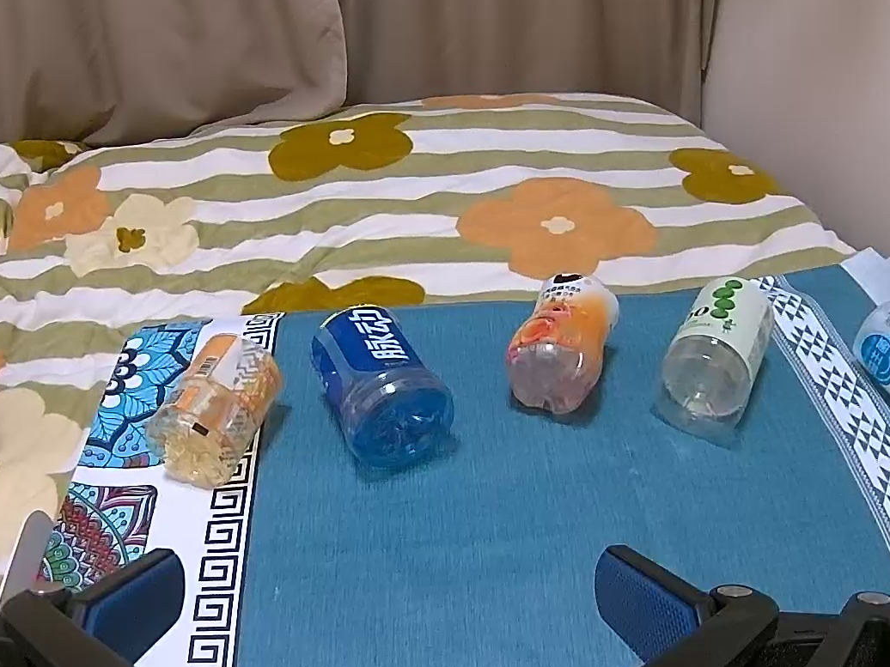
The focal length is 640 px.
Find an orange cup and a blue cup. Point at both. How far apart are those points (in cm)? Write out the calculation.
Orange cup: pixel (560, 351), depth ~ 36.8 cm
Blue cup: pixel (383, 385), depth ~ 35.0 cm
Gap in the image plane ~ 10.6 cm
Depth gap = 36.8 - 35.0 = 1.8 cm
Total distance = sqrt(gap in the image plane**2 + depth gap**2) = sqrt(10.6**2 + 1.8**2) = 10.8 cm
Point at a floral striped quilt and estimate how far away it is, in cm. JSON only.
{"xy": [317, 198], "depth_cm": 99.9}
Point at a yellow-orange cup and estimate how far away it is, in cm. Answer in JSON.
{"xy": [218, 397], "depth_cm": 36.3}
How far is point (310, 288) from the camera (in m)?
0.845
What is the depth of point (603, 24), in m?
1.265
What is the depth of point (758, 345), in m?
0.366
